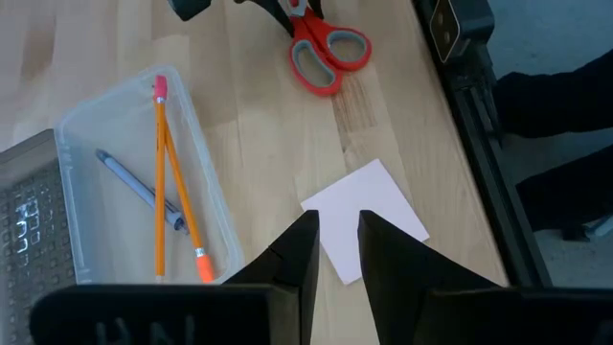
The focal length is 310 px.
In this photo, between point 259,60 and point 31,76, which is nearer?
point 259,60

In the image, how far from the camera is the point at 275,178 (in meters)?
0.289

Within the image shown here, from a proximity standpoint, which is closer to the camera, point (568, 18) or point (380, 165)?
point (380, 165)

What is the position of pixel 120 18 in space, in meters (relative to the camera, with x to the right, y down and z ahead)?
(-0.244, -0.202, 0.395)

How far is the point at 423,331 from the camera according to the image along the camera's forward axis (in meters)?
0.060

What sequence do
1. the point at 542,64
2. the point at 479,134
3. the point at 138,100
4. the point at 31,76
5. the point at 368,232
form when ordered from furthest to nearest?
the point at 542,64
the point at 31,76
the point at 138,100
the point at 479,134
the point at 368,232

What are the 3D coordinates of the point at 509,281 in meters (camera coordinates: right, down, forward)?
(0.148, 0.078, 0.227)

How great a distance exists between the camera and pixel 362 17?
32.3 cm

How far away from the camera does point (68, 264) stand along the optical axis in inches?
11.58

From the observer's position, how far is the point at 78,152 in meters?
0.319

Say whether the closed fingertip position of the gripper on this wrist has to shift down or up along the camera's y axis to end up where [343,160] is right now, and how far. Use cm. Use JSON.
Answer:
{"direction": "up", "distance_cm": 3.3}

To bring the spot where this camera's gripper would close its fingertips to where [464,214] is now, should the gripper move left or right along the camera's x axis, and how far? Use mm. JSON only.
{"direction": "right", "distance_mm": 114}

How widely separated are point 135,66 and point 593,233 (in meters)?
1.074

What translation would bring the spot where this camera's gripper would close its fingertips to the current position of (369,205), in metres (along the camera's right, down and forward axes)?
(0.040, 0.006, 0.149)

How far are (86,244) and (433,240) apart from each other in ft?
0.998

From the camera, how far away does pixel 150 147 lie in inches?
12.84

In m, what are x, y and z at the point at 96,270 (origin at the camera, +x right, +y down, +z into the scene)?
(-0.196, 0.087, 0.282)

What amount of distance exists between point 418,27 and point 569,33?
1.020 m

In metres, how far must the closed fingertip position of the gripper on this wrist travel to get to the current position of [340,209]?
0.154

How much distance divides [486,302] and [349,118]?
260 millimetres

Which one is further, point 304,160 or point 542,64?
point 542,64

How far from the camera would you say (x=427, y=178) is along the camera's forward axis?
26.1 centimetres

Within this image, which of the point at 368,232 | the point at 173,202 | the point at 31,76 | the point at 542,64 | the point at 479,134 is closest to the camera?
the point at 368,232

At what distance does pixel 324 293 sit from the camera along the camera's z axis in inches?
9.79

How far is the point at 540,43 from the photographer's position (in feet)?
3.217

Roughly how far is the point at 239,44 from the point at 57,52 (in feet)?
0.849

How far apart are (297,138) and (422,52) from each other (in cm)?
14.8
